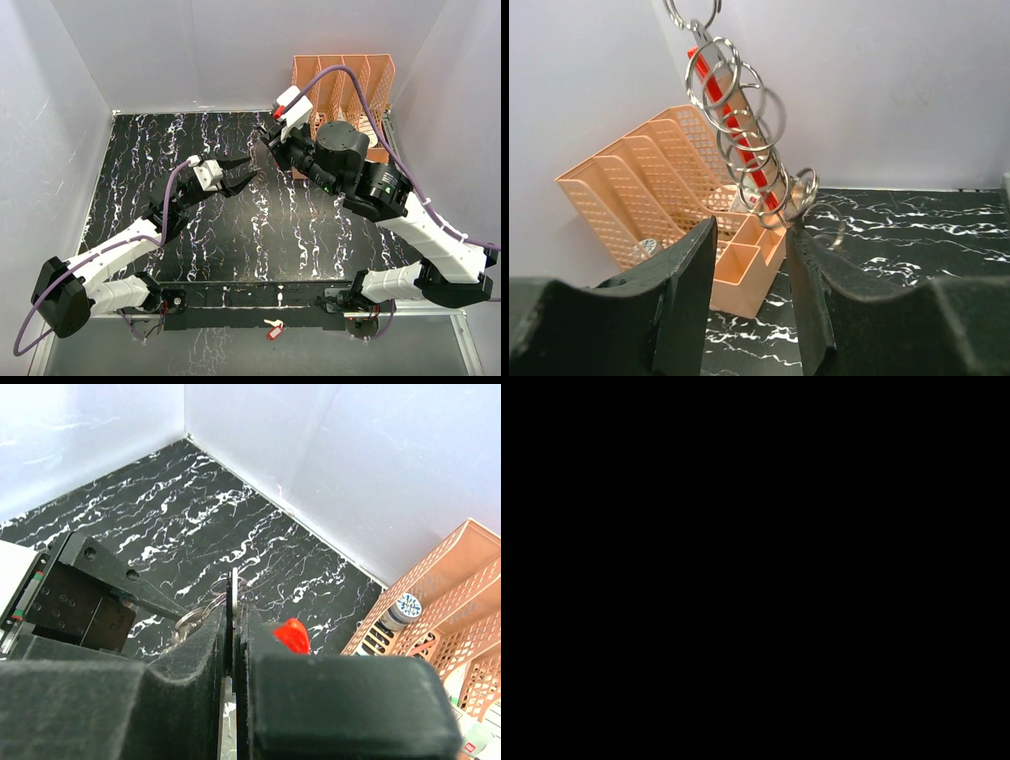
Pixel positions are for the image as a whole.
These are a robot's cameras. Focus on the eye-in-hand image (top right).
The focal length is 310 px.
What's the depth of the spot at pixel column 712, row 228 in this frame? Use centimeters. 13.5 cm
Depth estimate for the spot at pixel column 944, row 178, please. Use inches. 26.3 in
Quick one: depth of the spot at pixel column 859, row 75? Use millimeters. 625 mm
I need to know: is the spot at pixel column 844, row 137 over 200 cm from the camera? nope
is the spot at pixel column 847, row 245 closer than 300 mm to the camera nope
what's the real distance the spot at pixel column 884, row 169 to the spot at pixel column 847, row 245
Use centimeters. 23.8 cm
